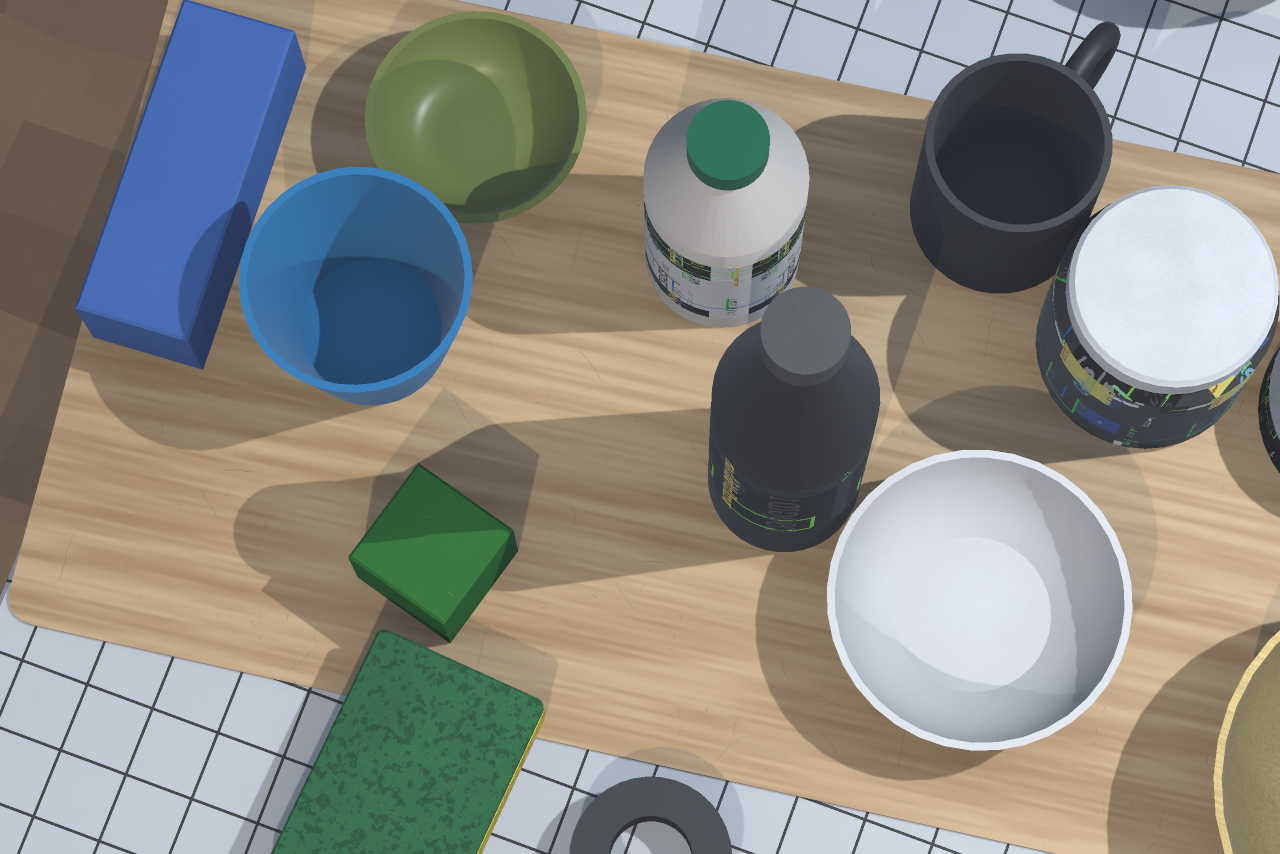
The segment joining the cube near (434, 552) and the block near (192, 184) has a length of 0.6 feet.
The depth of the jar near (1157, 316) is 4.3 feet.
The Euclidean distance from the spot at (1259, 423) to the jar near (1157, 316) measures 0.3 feet.
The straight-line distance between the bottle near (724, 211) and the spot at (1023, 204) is 0.6 feet.
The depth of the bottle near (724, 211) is 4.2 feet.
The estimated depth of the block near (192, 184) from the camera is 4.5 feet.
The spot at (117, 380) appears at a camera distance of 4.6 feet.
